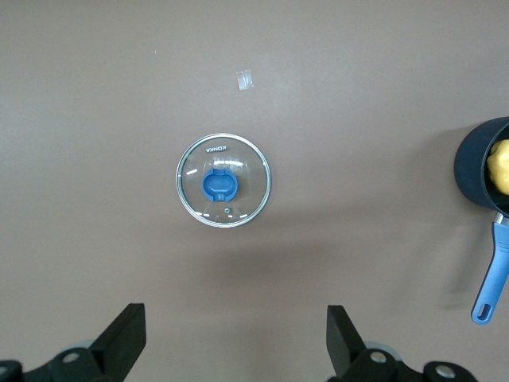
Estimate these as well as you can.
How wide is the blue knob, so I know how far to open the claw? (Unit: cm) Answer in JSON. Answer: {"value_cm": 5.9}
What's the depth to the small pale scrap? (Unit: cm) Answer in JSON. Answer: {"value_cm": 53.2}
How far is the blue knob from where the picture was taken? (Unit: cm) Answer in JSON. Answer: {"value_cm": 51.5}
